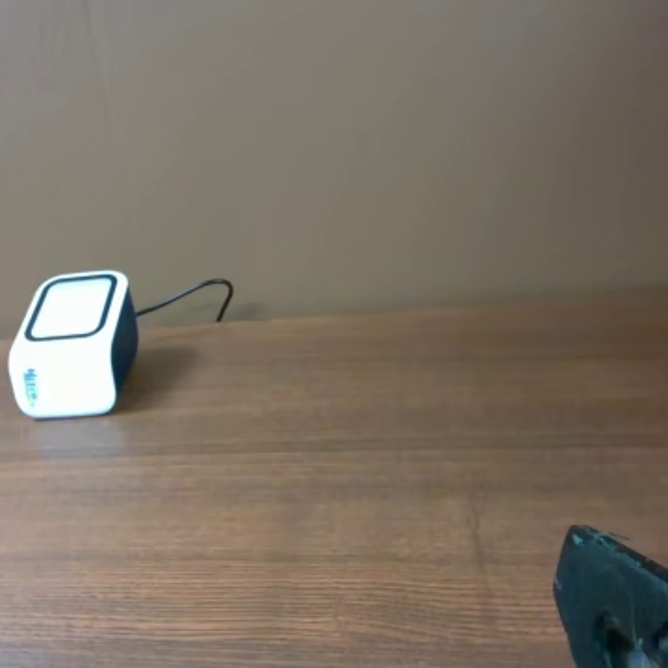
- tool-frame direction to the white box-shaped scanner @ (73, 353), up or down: down
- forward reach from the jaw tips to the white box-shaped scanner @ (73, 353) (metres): 0.36
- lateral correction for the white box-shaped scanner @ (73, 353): left
